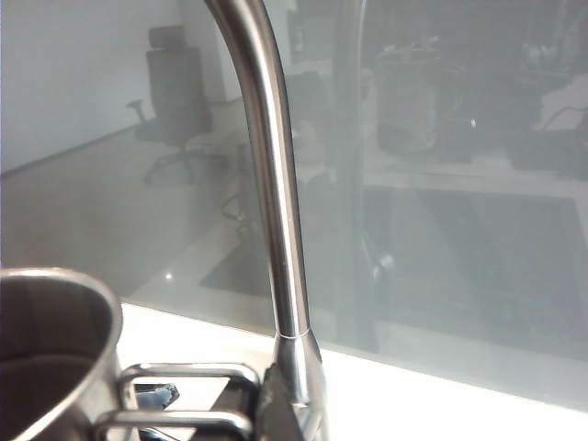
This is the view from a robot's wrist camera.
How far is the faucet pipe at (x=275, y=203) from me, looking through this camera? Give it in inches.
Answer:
9.6 in
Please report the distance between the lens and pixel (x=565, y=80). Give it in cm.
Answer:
22.7 cm
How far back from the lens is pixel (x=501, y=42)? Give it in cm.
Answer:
23.1 cm
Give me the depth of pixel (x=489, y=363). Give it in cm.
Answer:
33.0 cm
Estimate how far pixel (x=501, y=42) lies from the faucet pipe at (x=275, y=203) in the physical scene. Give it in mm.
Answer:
154 mm
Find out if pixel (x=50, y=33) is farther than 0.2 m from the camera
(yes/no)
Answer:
Yes
